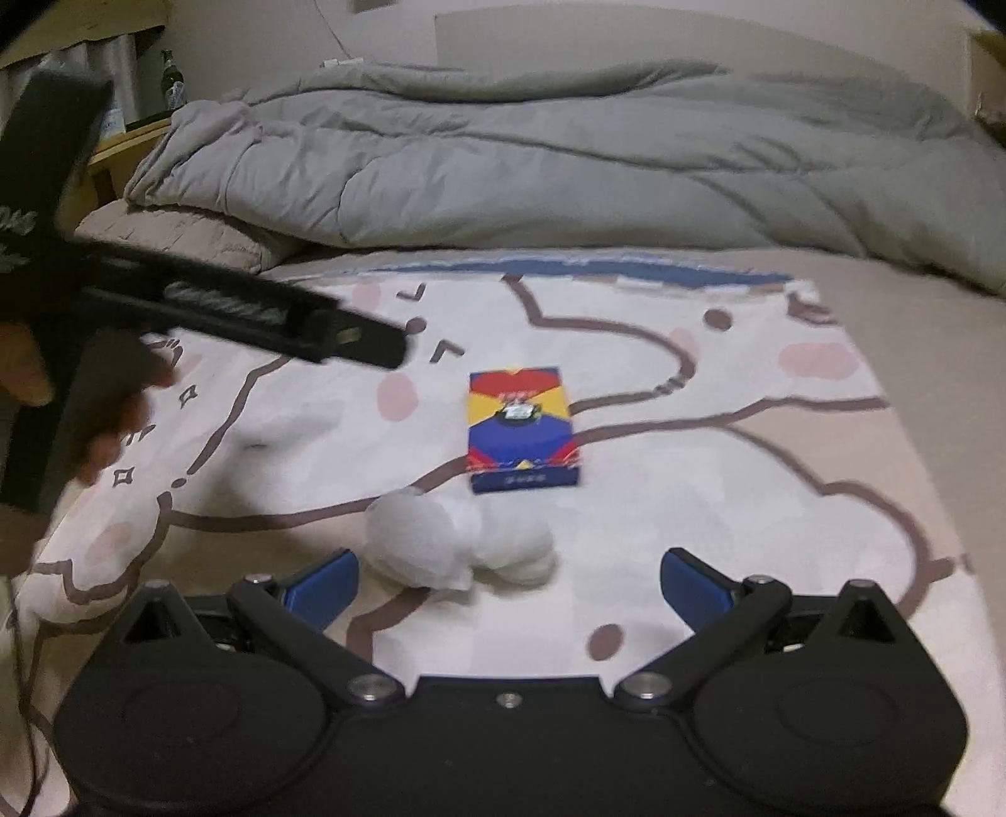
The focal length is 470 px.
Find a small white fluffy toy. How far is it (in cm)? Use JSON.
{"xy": [424, 540], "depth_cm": 18.6}
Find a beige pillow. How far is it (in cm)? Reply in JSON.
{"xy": [193, 234], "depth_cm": 53.0}
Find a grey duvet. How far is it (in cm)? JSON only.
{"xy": [668, 154], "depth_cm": 48.2}
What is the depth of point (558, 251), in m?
0.516
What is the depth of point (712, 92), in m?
0.611
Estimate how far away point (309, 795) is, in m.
0.035
